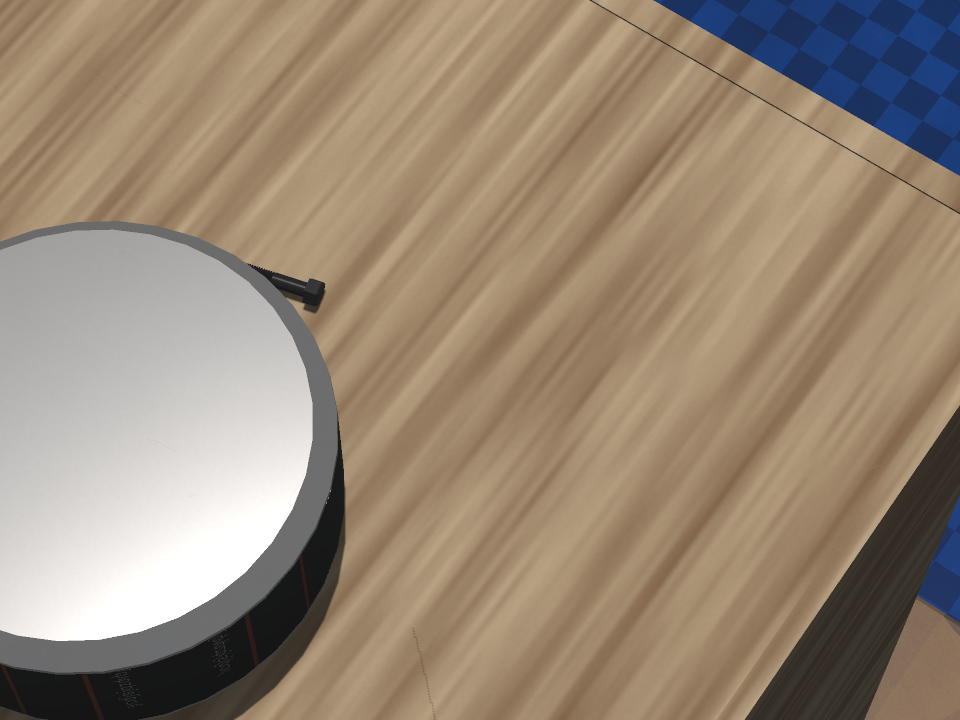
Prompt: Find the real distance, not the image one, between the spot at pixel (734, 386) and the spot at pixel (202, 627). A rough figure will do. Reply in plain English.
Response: A straight line from the spot at pixel (734, 386) to the spot at pixel (202, 627) would be 115 mm long.

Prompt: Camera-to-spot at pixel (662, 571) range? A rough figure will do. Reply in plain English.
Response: From the viewpoint of this photo, the spot at pixel (662, 571) is 464 mm away.

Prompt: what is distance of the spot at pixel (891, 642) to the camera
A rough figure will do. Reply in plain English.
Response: The camera depth at the spot at pixel (891, 642) is 665 mm.

